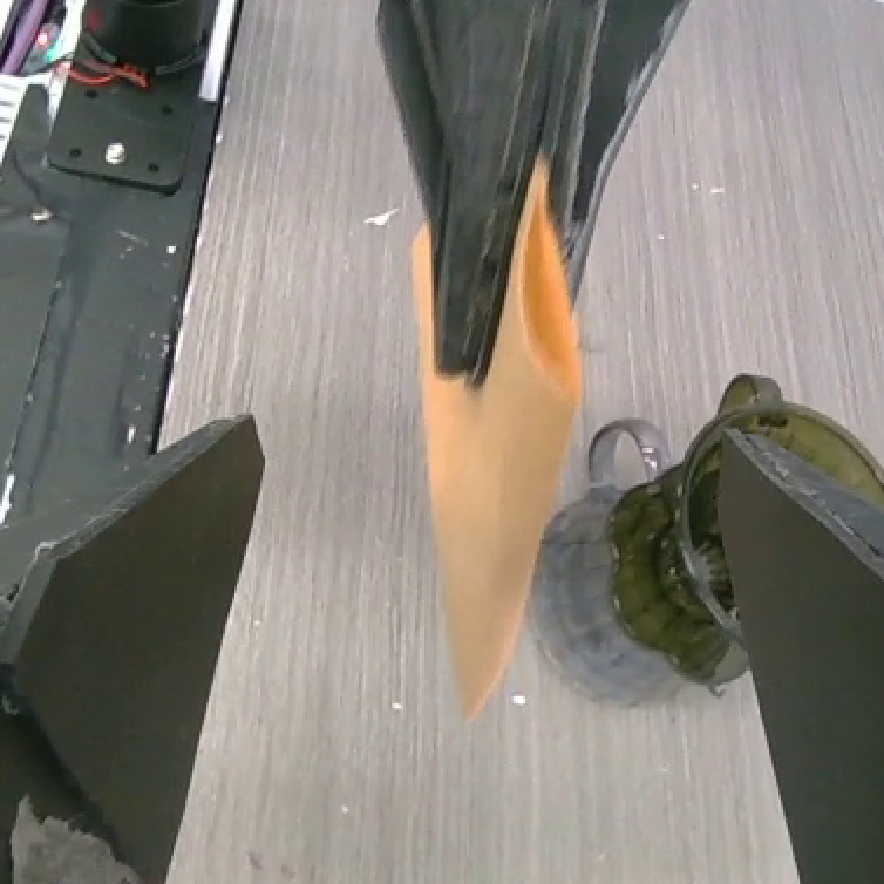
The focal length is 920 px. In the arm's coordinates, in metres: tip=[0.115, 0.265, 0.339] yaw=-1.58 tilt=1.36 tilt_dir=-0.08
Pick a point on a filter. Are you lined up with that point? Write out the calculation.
Filter: pixel (502, 458)
Where the gripper would land, going straight down: (483, 449)
Offset right in the picture ≈ 0.003 m
Offset up in the picture ≈ -0.002 m
Picture right, in the arm's axes = (cos(yaw), sin(yaw)) = (cos(-1.58), sin(-1.58)) = (-0.009, -1.000)
Picture up, in the arm's axes = (-sin(yaw), cos(yaw)) = (1.000, -0.009)
Move = offset right · picture right + offset up · picture up = 0.003 · (-0.009, -1.000) + (-0.002) · (1.000, -0.009) = (-0.002, -0.003) m
Goal = tip + move = (0.115, 0.265) + (-0.002, -0.003) = (0.113, 0.262) m
Distance to move = √((-0.002)² + (-0.003)²) = 0.004 m
Lined up (within 0.02 m)? 0.004 < 0.02, so yes
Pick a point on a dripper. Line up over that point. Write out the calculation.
Dripper: pixel (646, 566)
Where the gripper would land, going straight down: (483, 449)
Offset right in the picture ≈ 0.135 m
Offset up in the picture ≈ 0.037 m (as if seen from straight overhead; perspective puts the point's pixel below the landing spot)
Picture right, in the arm's axes = (cos(yaw), sin(yaw)) = (cos(-1.58), sin(-1.58)) = (-0.009, -1.000)
Picture up, in the arm's axes = (-sin(yaw), cos(yaw)) = (1.000, -0.009)
Move = offset right · picture right + offset up · picture up = 0.135 · (-0.009, -1.000) + 0.037 · (1.000, -0.009) = (0.036, -0.135) m
Goal = tip + move = (0.115, 0.265) + (0.036, -0.135) = (0.151, 0.130) m
Distance to move = √(0.036² + (-0.135)²) = 0.140 m
Lined up before moving (within 0.02 m)? 0.140 ≥ 0.02, so no
